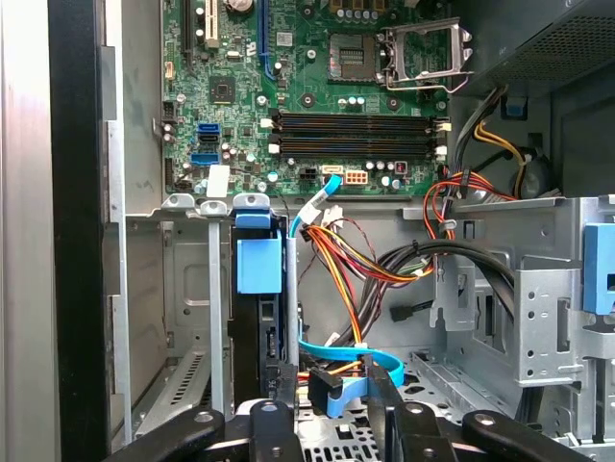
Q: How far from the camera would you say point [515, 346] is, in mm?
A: 200 millimeters
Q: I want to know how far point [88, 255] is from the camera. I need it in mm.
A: 161 millimeters
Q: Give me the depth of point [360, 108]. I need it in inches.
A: 13.1 inches
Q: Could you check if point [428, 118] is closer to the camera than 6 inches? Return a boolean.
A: False
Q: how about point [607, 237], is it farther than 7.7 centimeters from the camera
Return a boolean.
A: True
